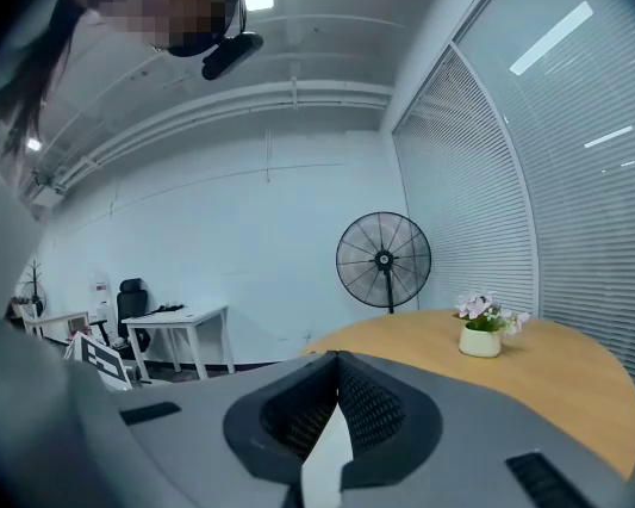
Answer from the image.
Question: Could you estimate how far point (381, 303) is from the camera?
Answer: roughly 4.6 ft

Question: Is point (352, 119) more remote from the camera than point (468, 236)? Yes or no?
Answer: yes

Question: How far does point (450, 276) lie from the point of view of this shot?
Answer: roughly 3.5 ft

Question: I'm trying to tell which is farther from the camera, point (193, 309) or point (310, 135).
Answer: point (310, 135)

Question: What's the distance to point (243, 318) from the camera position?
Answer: roughly 5.8 ft

